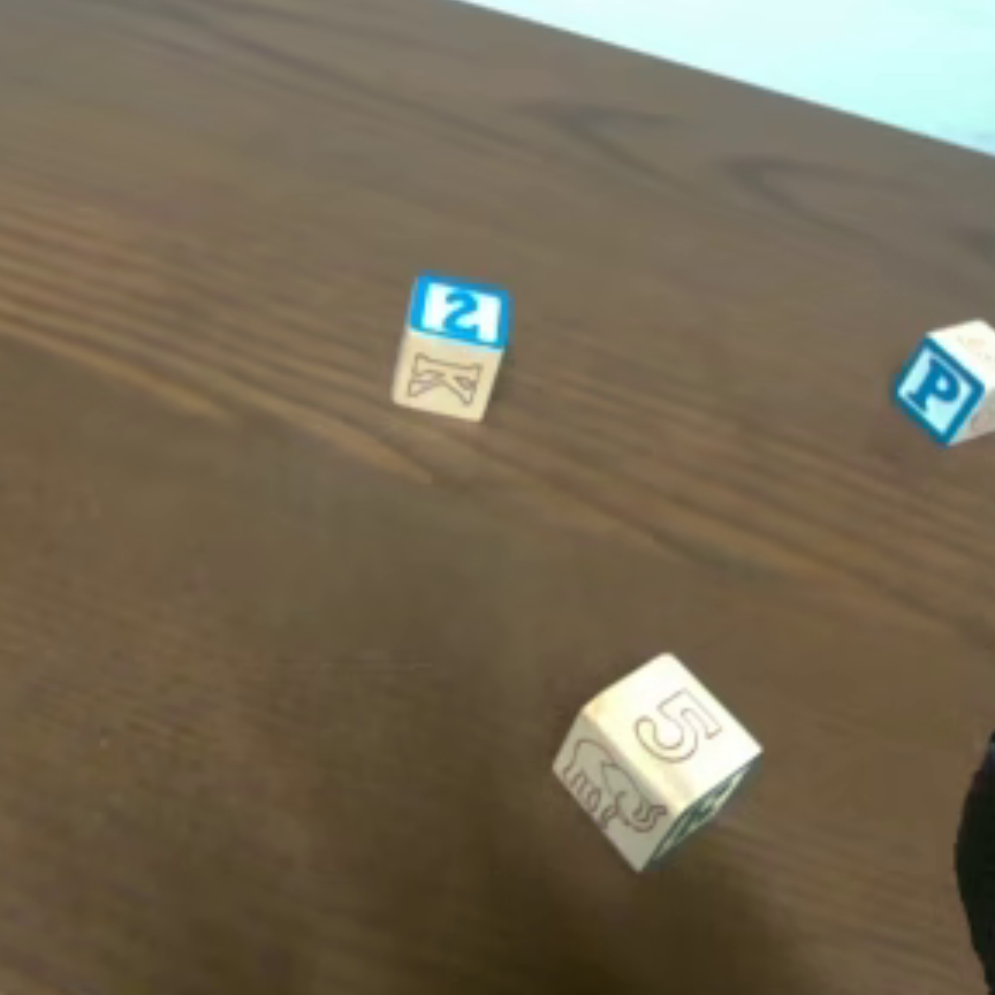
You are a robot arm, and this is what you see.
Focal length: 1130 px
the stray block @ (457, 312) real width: 2.8 centimeters
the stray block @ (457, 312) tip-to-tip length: 4.0 centimeters
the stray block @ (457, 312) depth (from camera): 33.5 centimeters
